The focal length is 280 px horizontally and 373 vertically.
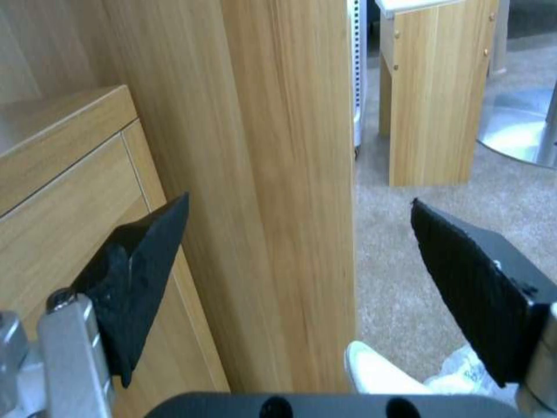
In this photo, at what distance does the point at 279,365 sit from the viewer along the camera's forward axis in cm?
37.7

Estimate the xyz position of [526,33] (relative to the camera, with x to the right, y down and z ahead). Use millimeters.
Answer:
(1396, -736, 1573)

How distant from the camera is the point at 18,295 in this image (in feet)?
0.48

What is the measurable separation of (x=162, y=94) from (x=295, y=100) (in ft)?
0.39

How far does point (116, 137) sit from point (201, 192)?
3.86 inches

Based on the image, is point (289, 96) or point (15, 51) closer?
point (289, 96)

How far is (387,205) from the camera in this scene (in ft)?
2.91

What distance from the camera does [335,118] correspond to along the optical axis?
0.22 metres

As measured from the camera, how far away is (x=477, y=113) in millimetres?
813

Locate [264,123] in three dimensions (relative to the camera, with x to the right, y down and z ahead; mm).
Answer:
(-9, -52, 232)

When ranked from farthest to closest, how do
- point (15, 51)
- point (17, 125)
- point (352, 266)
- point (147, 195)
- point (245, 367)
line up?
point (245, 367)
point (15, 51)
point (352, 266)
point (147, 195)
point (17, 125)

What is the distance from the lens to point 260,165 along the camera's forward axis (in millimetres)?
250

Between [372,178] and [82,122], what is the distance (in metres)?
0.95

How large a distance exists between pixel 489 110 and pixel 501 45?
1.527ft

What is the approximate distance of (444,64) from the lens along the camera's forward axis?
773 millimetres

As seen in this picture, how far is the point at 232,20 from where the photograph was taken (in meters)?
0.21

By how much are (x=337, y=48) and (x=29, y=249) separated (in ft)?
0.68

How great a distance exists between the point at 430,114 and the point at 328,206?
0.74 m

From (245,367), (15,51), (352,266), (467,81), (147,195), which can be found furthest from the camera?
(467,81)

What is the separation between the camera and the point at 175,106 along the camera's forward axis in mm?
251

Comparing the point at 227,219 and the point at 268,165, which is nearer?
the point at 268,165

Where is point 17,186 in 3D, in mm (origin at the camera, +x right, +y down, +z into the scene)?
(-133, -9, 145)
